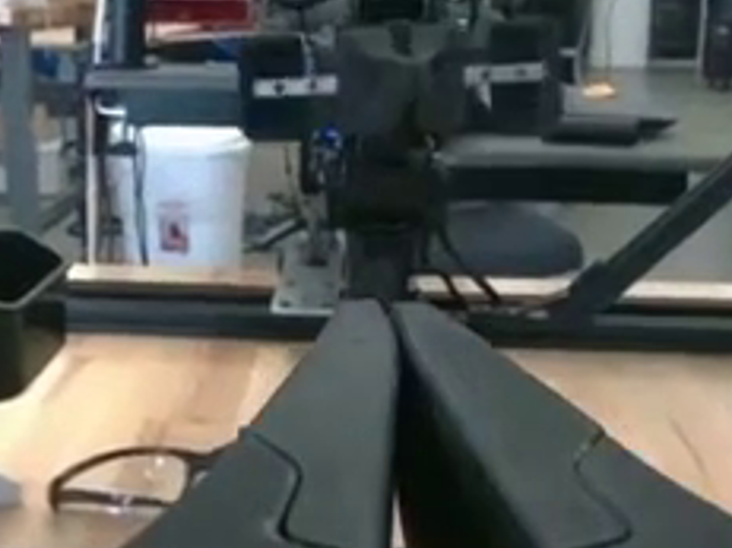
[request] Please report the distance between the lens and the spot at pixel 17,197.
[reply] 308.6 cm.
[request] How far does the spot at pixel 571,340 lie from the point of view of this shot?
[reply] 77.8 cm.
[request] What's the camera's distance to the spot at pixel 499,197?
[reply] 123.7 cm.
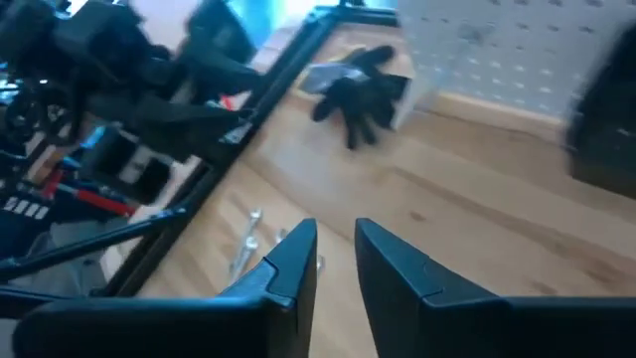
[request] Please report the distance between the lens and the spot at pixel 601,151.
[reply] 21.4 cm.
[request] How far does the spot at pixel 578,51 lie from the point of view of this shot?
[reply] 28.1 cm.
[request] What's the camera's distance to the spot at pixel 522,284?
[reply] 31.2 cm.
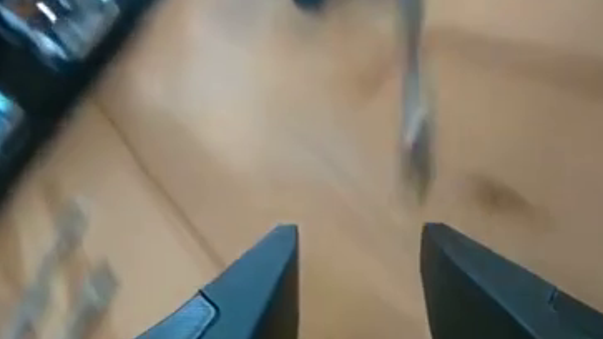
[request] Please report the distance between the lens and the spot at pixel 331,213.
[reply] 18.0 cm.
[request] How far does the spot at pixel 475,314 lie from the point of view of this shot?
[reply] 7.8 cm.
[request] What's the camera's distance to the spot at pixel 529,231?
[reply] 13.0 cm.
